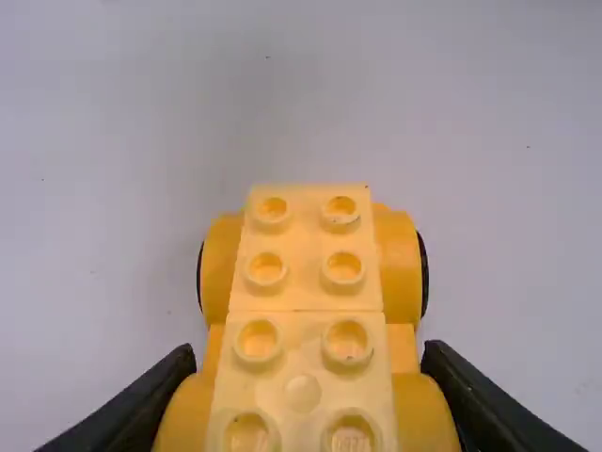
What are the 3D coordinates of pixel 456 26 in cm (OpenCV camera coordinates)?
(9.6, -13.2, 23.7)

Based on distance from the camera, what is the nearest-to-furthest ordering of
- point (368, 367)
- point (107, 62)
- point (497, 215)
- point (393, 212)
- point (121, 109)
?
point (368, 367), point (393, 212), point (497, 215), point (121, 109), point (107, 62)

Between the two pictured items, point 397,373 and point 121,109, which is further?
point 121,109

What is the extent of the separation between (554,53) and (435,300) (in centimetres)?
18.3

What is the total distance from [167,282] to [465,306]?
3.97 inches

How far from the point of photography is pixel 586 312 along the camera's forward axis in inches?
4.44

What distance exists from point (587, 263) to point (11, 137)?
269 mm

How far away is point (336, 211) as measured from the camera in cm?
9.2

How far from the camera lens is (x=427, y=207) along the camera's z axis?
5.64 inches

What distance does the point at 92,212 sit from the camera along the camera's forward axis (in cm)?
15.4

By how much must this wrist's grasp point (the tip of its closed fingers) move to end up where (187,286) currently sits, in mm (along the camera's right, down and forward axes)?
(-43, -14, 34)

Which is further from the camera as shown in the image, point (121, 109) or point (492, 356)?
point (121, 109)

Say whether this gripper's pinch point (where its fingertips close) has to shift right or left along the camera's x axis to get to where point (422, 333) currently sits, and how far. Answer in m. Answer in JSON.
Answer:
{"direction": "right", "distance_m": 0.034}

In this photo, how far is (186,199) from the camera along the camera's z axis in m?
0.155

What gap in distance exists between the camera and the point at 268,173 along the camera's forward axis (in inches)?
6.37

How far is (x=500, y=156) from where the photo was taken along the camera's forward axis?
158 millimetres

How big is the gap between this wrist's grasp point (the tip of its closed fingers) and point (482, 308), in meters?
0.059

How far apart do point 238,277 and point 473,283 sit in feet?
0.268

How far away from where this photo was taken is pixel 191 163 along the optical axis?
0.557 ft

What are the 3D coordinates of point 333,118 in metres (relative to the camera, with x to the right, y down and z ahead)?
(0.012, -0.056, 0.184)

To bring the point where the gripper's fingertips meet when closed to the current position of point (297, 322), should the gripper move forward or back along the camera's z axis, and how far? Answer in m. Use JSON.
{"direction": "back", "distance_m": 0.022}

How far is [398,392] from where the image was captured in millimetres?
71

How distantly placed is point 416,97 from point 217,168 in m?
0.108

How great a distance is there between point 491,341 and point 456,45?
18.7 cm

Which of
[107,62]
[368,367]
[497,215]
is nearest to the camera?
[368,367]

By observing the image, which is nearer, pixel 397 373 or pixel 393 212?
pixel 397 373

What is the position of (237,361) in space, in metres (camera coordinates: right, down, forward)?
(-0.013, 0.025, 0.068)
